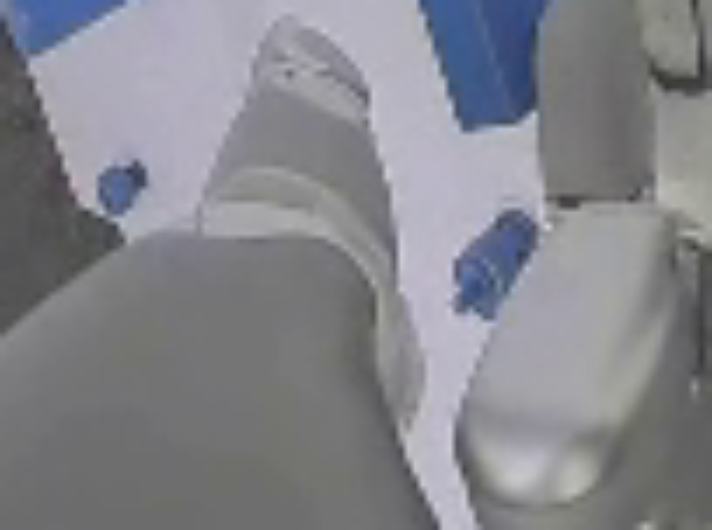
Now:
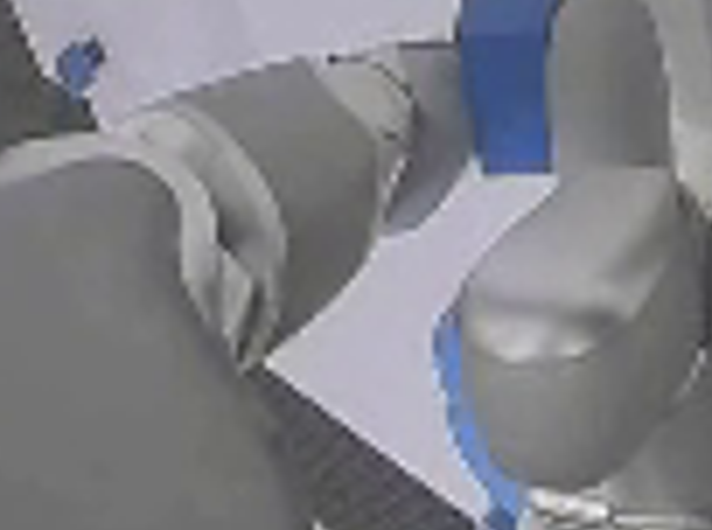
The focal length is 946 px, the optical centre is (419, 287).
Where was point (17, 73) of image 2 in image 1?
[48, 197]
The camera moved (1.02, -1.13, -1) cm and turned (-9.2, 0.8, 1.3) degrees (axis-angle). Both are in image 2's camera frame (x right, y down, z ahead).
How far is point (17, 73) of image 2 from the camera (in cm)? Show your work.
Match in image 1: (48, 197)
Lens distortion: too large to triangulate
Depth ~ 43.8 cm
